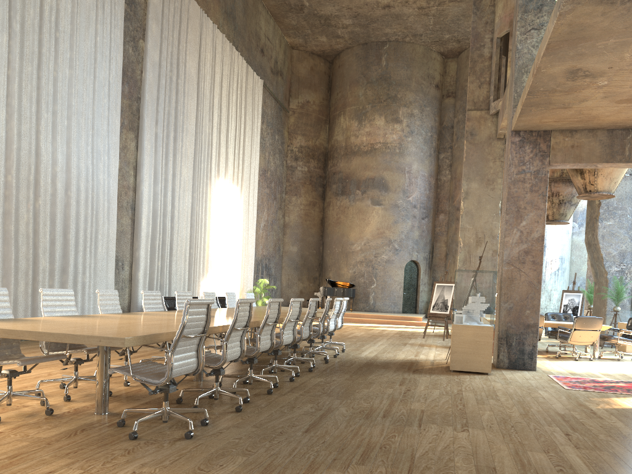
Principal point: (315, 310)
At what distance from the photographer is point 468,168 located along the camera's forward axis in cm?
1558

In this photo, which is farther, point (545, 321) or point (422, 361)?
point (545, 321)

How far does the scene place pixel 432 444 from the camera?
413 centimetres

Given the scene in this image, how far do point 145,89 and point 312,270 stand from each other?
13.2 metres

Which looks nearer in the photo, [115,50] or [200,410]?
[200,410]

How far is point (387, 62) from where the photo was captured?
2244cm

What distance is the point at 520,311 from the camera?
8.79 meters

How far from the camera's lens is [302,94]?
2383 centimetres

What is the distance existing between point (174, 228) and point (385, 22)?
12966 mm

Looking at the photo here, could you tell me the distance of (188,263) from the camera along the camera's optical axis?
49.3ft

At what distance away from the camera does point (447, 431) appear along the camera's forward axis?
4545mm

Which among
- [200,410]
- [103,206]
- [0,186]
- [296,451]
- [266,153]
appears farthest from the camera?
[266,153]

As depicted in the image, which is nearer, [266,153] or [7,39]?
[7,39]

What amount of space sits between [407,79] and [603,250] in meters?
12.0

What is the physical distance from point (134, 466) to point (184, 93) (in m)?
13.0

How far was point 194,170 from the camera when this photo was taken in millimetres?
15003

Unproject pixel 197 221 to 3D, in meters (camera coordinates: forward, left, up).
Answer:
(15.23, 3.32, 2.48)

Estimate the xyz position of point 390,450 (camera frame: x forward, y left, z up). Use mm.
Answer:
(3925, -543, -1012)

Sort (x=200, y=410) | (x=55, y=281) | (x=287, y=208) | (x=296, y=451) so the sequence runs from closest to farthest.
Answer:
(x=296, y=451), (x=200, y=410), (x=55, y=281), (x=287, y=208)

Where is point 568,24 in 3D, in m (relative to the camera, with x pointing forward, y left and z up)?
(5.32, -2.47, 2.80)

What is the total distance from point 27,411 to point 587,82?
7145 millimetres

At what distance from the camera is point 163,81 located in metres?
13.1

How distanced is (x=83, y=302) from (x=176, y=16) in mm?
7778
